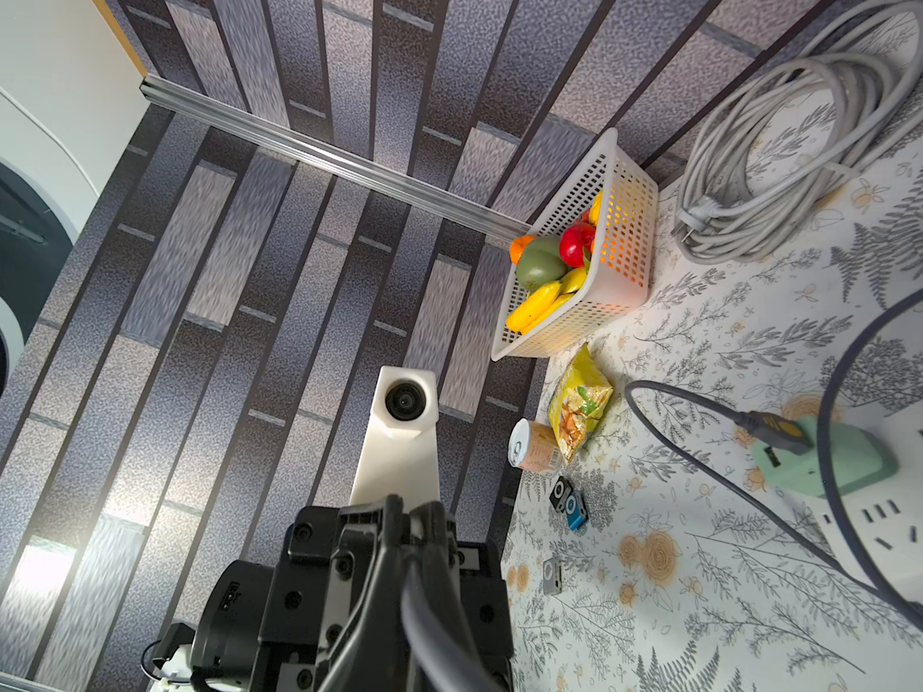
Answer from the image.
Prompt: Which side would I find the green adapter on relative to my fingers, left or right?
Response: right

Prompt: What's the forward offset of the green adapter from the fingertips along the tool axis?
Response: 10.7 cm

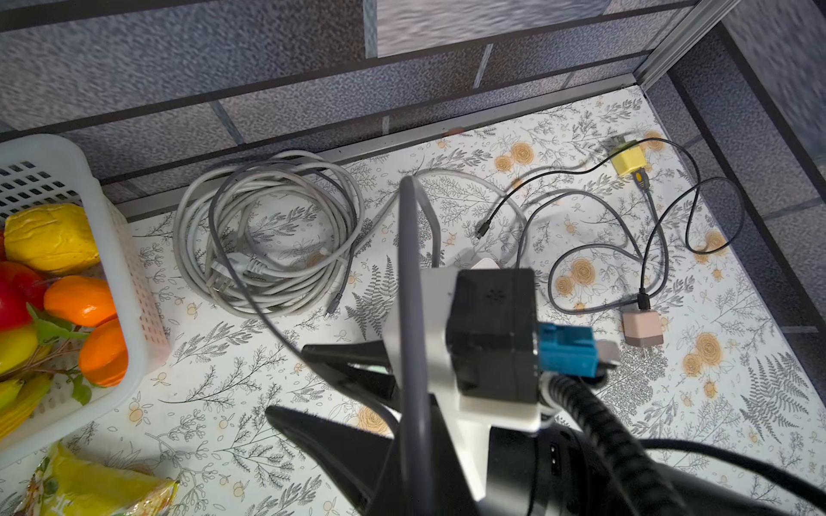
Prompt: Which side would I find the chip bag at column 73, row 486 on relative to my fingers, left or right?
Response: left

Prompt: What's the forward offset of the chip bag at column 73, row 486 from the fingertips along the tool axis?
Response: 9.1 cm

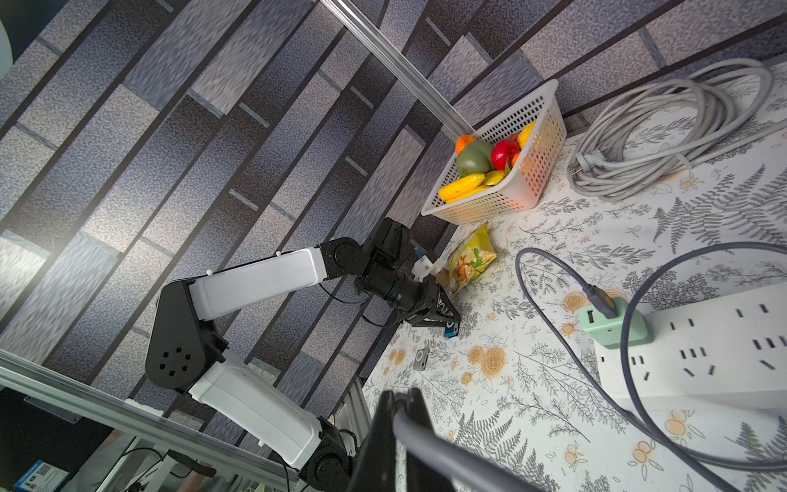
Prompt: Which side would I find the green adapter on relative to my fingers, left or right?
Response: right

Prompt: What's the forward offset of the green adapter from the fingertips along the tool axis?
Response: 13.9 cm

